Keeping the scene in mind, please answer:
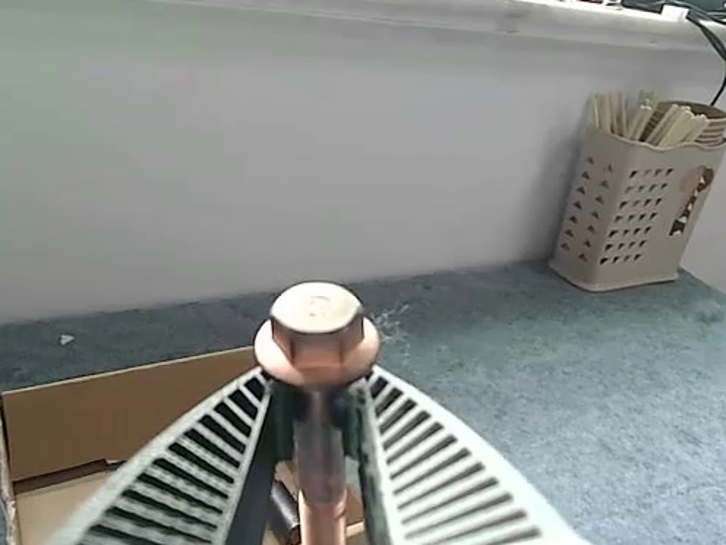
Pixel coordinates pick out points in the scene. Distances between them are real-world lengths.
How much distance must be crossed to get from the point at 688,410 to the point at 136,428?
40.5 centimetres

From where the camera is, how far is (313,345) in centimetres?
11.3

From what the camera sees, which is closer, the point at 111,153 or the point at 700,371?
the point at 111,153

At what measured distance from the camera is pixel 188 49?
17.86 inches

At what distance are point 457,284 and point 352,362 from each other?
1.785ft

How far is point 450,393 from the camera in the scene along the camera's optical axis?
0.492 meters

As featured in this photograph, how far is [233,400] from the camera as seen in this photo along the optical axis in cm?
11.5

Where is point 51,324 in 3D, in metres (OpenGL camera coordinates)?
(-0.236, -0.039, -0.495)

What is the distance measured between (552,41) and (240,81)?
0.286 meters

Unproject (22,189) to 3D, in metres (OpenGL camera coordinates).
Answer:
(-0.235, 0.057, -0.449)

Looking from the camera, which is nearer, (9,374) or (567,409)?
(9,374)

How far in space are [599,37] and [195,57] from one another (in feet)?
1.143

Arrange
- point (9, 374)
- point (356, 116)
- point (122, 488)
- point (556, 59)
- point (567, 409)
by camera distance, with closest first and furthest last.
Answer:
point (122, 488)
point (9, 374)
point (567, 409)
point (356, 116)
point (556, 59)

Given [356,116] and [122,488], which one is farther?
[356,116]

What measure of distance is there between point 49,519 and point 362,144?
0.358 metres

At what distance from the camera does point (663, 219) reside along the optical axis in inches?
26.01

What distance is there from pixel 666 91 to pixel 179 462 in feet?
2.328

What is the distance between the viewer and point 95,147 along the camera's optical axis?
45.7cm

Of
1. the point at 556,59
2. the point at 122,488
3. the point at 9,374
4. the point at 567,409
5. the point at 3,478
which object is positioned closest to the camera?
the point at 122,488

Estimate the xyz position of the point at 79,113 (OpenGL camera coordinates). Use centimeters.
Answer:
(-19.2, 10.8, -44.2)

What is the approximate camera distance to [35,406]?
0.347 m

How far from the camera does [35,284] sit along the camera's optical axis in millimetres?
484

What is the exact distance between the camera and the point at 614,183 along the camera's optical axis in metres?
0.621
